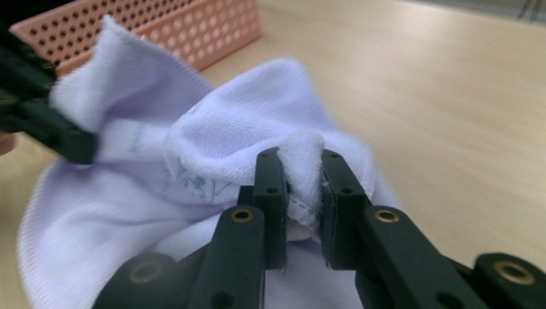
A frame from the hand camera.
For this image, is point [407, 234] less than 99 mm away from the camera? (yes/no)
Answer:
Yes
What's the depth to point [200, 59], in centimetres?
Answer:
36.6 cm
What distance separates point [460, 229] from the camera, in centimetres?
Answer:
18.5 cm
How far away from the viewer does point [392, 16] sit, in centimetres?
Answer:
39.4 cm
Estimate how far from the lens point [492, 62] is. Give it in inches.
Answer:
11.5 in
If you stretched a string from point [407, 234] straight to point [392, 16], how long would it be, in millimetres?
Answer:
418 mm
